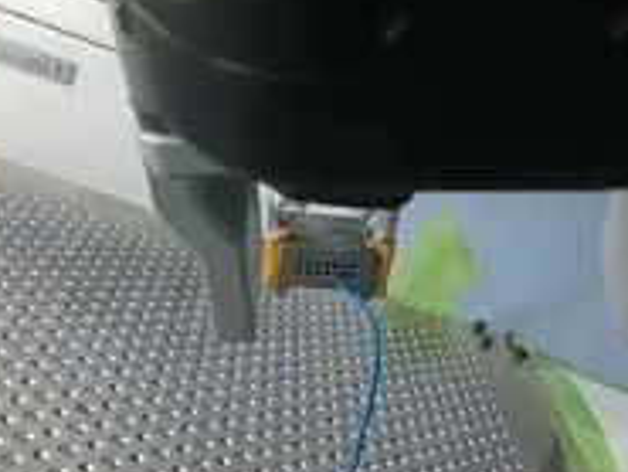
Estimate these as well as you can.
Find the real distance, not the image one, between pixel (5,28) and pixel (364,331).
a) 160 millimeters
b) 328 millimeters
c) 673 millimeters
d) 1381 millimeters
c)
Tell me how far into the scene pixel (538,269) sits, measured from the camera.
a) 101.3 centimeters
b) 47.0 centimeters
a)
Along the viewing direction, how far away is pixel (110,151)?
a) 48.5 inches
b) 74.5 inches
a)
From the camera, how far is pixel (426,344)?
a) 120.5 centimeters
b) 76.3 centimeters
b)
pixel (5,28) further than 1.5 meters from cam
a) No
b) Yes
a)
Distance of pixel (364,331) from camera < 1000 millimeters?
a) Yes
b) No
a)
